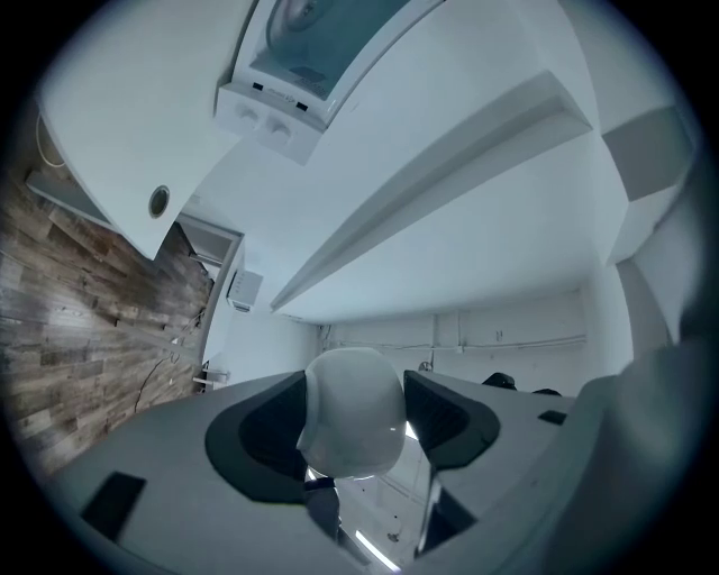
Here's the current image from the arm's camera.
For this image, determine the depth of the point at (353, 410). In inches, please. Estimated at 3.6 in.
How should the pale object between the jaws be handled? Keep a steady, gentle grip on it and move slowly so it doesn't slip.
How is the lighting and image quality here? The picture has a cool bluish tint, strong fisheye distortion and dark corners.
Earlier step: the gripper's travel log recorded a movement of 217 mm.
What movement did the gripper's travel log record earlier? It recorded a movement of 217 mm.
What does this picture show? A fisheye view from a gripper holding a pale rounded object between dark jaws, in a white room with a wood-plank floor and a white appliance with a tinted window.
